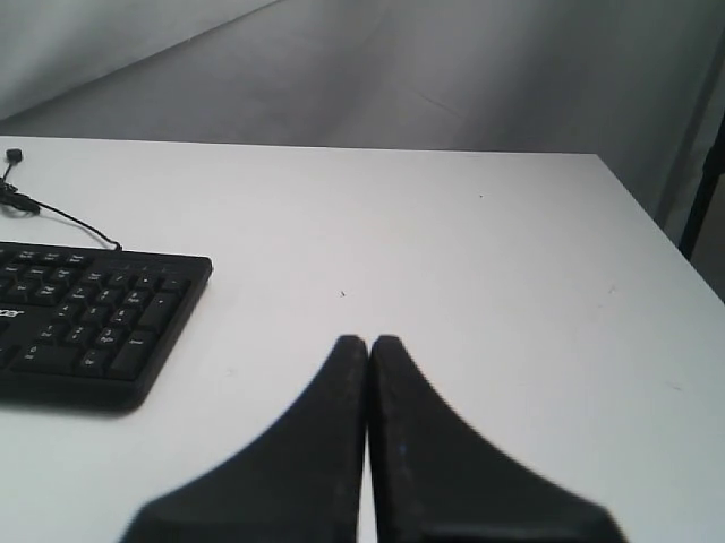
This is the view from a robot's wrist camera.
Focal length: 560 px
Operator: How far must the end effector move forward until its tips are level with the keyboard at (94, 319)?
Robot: 22.5 cm
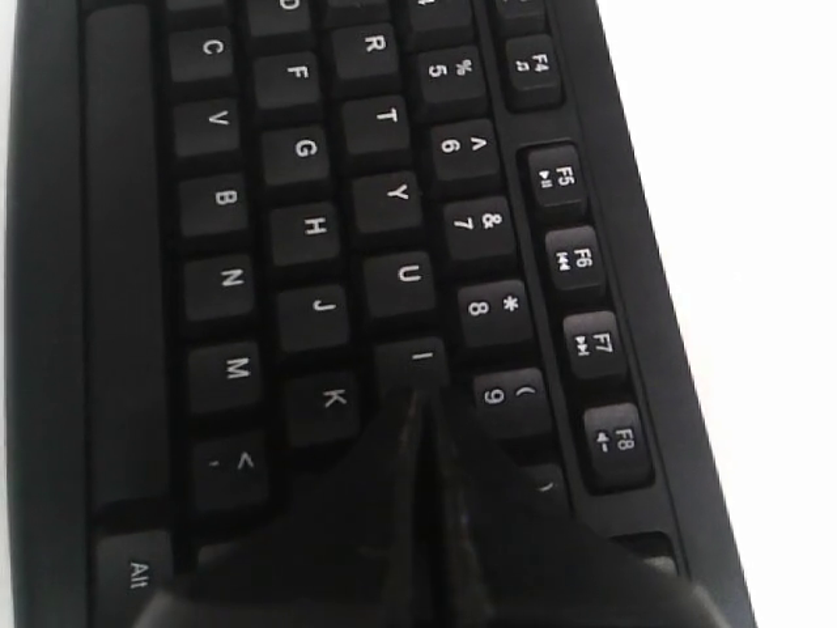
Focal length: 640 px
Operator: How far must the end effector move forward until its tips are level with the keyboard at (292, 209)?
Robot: 3.8 cm
